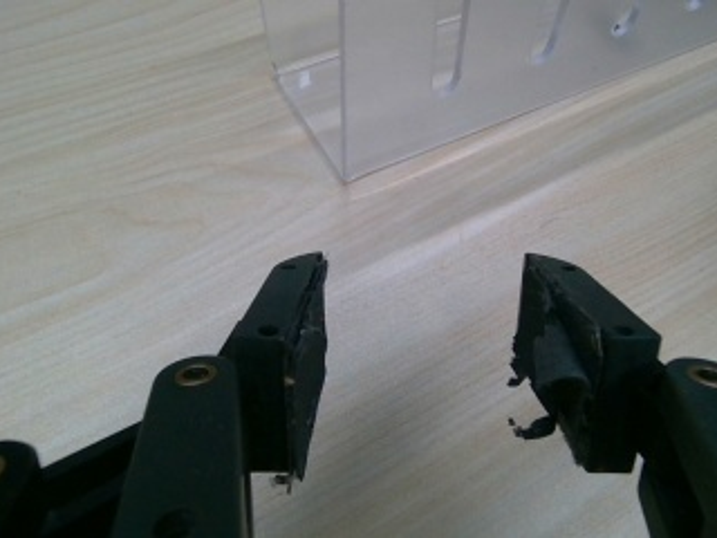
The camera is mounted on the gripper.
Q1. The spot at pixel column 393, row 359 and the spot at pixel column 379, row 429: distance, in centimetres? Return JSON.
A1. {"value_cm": 2.0}

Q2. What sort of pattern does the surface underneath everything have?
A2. It has a pale wood grain with fine streaks running across it.

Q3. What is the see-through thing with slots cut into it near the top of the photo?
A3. A clear plastic rack or stand

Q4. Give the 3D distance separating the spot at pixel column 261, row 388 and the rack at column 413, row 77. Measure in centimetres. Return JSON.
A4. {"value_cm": 10.9}

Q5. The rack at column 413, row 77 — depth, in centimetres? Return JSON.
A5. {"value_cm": 14.6}

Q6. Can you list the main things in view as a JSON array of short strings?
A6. ["black gripper fingers", "clear slotted plastic stand", "light wood-grain surface"]

